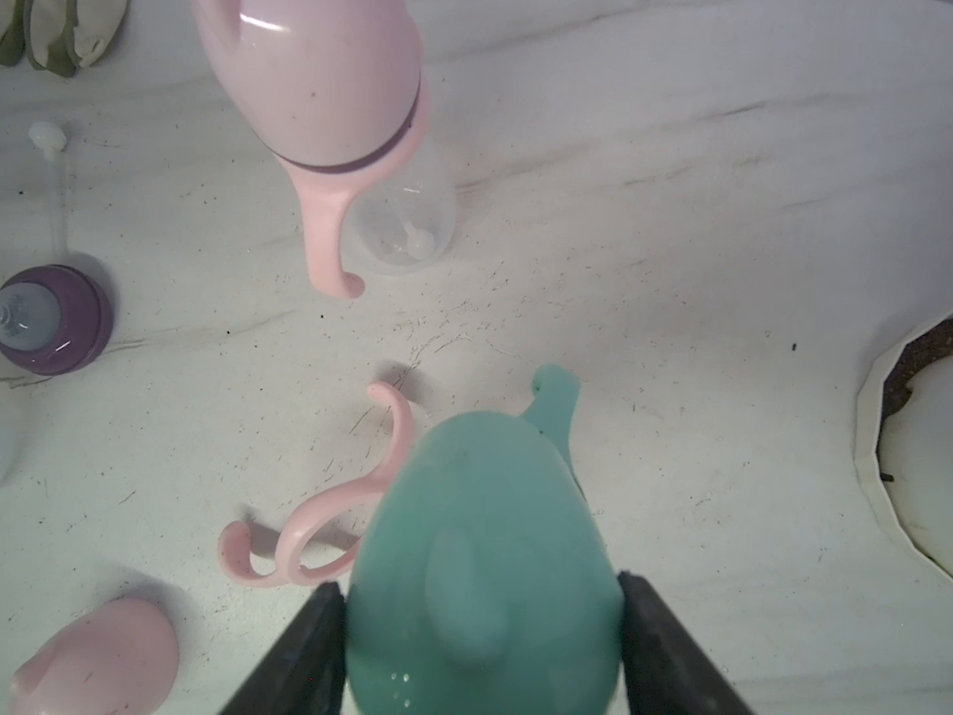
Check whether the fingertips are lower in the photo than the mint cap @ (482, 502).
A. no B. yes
B.
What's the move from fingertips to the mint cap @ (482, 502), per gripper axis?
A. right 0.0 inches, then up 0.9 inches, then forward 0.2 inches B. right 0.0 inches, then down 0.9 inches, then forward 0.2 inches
A.
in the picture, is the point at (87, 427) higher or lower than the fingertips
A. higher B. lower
A.
